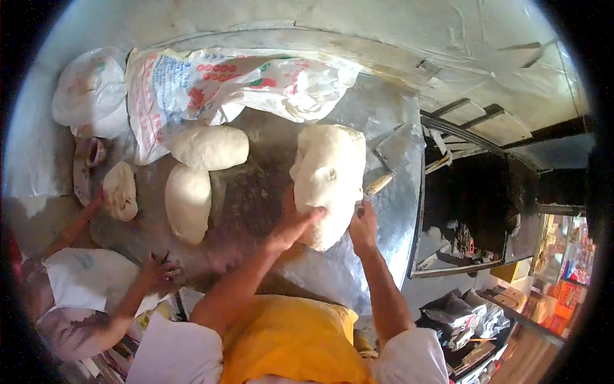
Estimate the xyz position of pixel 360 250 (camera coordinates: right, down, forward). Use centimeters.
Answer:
(13.4, 12.6, 42.5)

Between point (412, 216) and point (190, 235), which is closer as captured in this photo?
point (190, 235)

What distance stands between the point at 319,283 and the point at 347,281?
88mm

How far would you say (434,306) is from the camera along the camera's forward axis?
1.21 m

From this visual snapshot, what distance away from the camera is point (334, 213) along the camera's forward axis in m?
0.41

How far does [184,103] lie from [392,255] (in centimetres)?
82.7

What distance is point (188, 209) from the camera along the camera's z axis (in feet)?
1.47

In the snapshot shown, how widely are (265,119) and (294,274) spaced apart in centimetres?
46.4

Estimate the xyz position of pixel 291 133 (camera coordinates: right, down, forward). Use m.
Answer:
(-0.032, -0.183, 0.566)

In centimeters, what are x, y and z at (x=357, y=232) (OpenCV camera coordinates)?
(12.7, 8.5, 43.2)

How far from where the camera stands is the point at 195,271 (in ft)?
1.67

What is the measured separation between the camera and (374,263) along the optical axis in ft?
1.30

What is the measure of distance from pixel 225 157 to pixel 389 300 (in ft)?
1.68

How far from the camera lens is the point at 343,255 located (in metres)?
0.55

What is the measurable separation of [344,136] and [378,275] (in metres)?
0.32

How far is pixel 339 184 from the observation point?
15.95 inches

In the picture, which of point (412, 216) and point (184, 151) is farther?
point (412, 216)

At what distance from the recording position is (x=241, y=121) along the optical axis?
541 mm

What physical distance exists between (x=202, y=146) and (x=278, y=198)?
0.26 metres

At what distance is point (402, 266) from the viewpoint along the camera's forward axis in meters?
0.54
